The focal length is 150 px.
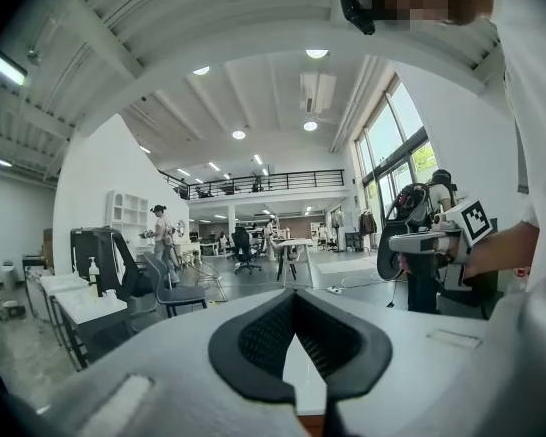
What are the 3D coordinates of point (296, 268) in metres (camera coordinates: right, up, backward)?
(0.581, -1.278, -3.675)

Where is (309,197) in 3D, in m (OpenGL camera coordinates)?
(1.555, 0.907, -6.253)

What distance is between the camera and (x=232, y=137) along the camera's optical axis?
693.7cm

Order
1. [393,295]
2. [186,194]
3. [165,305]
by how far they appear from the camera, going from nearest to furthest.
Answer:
1. [165,305]
2. [393,295]
3. [186,194]

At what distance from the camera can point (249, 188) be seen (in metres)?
7.202

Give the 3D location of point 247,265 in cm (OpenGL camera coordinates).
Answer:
(-65.0, -117.7, -368.8)

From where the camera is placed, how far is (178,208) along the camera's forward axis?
4.593 m

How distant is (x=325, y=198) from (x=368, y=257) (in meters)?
3.175

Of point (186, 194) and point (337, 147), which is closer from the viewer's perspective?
point (337, 147)

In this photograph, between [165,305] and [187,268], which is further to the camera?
[187,268]

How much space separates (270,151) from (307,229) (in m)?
4.193

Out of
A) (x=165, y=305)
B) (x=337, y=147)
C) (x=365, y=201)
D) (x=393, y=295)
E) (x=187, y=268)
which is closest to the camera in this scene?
(x=165, y=305)

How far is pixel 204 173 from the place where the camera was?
937.7cm

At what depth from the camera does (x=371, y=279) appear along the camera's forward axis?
7.087ft

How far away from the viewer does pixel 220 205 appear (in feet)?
22.079

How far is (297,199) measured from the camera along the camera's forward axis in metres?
6.331

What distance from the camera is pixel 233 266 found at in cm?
454.5

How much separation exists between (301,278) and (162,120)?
25.476 ft

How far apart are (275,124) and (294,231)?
17.056ft

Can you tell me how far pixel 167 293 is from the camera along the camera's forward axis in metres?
1.189

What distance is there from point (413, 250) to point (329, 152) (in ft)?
24.627

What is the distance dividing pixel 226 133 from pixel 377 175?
703.0cm

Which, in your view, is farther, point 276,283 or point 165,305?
point 276,283
